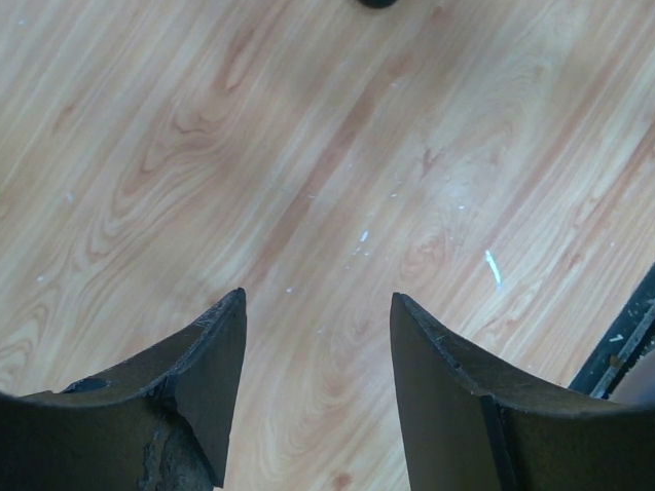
Depth of point x=405, y=90 from the viewer? Measure in centimetres.
33.6 centimeters.
What's the distance from my viewpoint to point x=368, y=269? Measure in centimetres.
34.4 centimeters.
What's the z-distance of point x=61, y=143 from the camera? Measure in centimetres.
31.8 centimeters.
Let me know the depth of point x=180, y=92. Measure in centimetres.
32.3 centimeters.
Need depth of point x=123, y=284 from the camera. Measure in centimetres.
32.9 centimeters.
